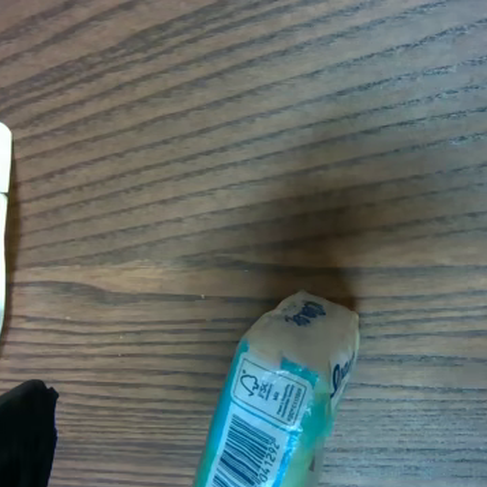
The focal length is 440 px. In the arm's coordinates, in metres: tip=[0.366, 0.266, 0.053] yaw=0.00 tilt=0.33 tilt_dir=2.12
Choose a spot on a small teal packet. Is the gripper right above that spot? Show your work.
Small teal packet: pixel (295, 360)
Where the gripper would land: (292, 394)
Gap right in the picture ≈ 0.001 m
Gap up in the picture ≈ 0.008 m
Picture right, in the arm's axes = (cos(yaw), sin(yaw)) = (cos(0.00), sin(0.00)) = (1.000, 0.000)
Picture up, in the arm's axes = (-sin(yaw), cos(yaw)) = (0.000, 1.000)
Move = gap right × picture right + gap up × picture up = 0.001 × (1.000, 0.000) + 0.008 × (0.000, 1.000) = (0.001, 0.008) m
New position = tip + move = (0.366, 0.266) + (0.001, 0.008) = (0.367, 0.274) m
Length of the move = √(0.001² + 0.008²) = 0.008 m
Lined up (within 0.02 m)? 0.008 < 0.02, so yes
